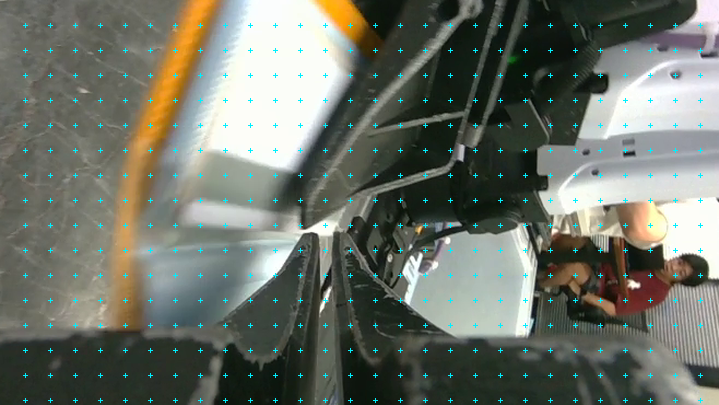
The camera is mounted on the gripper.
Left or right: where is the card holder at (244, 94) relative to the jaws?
left
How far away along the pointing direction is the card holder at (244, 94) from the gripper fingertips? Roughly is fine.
0.01 m
